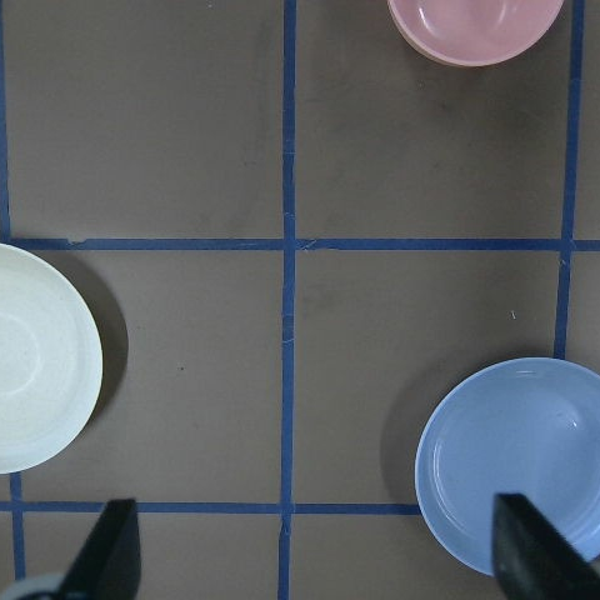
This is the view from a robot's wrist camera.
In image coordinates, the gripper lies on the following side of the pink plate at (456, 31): left.
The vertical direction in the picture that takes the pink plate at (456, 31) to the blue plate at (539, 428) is down.
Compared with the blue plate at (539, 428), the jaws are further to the left in the image.
